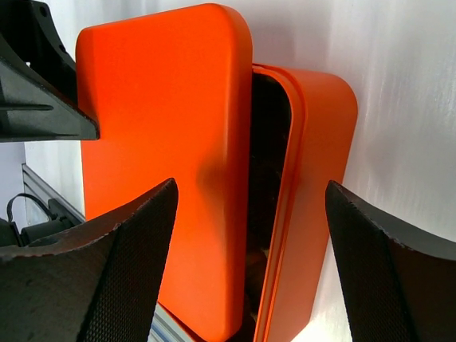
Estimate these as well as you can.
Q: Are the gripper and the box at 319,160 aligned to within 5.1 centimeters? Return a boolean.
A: true
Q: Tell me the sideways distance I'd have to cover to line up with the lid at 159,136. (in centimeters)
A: About 5.3 centimeters to the left.
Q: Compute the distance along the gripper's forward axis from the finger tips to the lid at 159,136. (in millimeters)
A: 40 millimeters from the fingertips.
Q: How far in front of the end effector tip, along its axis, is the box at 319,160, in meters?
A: That'd be 0.011 meters.
